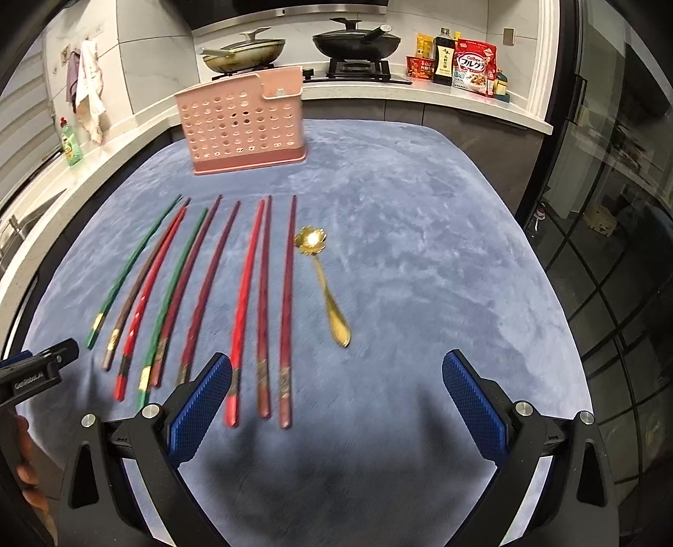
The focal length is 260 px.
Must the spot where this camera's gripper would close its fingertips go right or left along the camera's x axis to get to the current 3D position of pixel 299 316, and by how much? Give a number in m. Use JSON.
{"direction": "left", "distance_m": 0.030}

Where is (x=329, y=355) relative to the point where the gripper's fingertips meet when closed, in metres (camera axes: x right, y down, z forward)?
(-0.007, 0.013, 0.044)

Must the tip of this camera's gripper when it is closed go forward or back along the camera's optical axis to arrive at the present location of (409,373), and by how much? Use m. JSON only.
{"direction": "forward", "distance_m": 0.035}

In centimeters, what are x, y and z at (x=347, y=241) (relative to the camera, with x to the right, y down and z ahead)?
(0.9, -3.9, 24.3)

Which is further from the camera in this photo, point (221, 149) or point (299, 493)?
point (221, 149)

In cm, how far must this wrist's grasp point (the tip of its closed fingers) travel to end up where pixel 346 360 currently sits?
4.5

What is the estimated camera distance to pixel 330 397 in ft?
0.509

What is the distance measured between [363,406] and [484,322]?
11.8cm

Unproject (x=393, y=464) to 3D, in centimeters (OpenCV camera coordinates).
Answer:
(3.3, 10.9, 12.7)

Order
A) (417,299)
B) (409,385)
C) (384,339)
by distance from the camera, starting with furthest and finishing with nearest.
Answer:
(417,299) > (384,339) > (409,385)

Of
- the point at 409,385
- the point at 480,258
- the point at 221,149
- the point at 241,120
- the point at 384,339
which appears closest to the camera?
the point at 409,385

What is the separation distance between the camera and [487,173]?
79.1 cm

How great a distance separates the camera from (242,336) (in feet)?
0.586

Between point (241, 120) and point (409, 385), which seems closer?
point (409, 385)

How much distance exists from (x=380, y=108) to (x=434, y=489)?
2.700 ft

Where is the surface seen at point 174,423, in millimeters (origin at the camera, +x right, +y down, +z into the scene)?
(-51, 44, 61)

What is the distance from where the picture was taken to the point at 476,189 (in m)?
0.314

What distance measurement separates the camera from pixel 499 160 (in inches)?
29.01

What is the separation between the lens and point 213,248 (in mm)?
240

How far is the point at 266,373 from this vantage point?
0.163 m

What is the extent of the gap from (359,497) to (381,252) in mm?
195

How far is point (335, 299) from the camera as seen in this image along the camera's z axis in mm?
203

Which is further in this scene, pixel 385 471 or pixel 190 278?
pixel 190 278

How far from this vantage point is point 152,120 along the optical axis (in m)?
0.586

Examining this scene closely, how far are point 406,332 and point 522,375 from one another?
0.104 meters

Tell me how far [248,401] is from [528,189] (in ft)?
3.923

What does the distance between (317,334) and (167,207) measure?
0.284 m
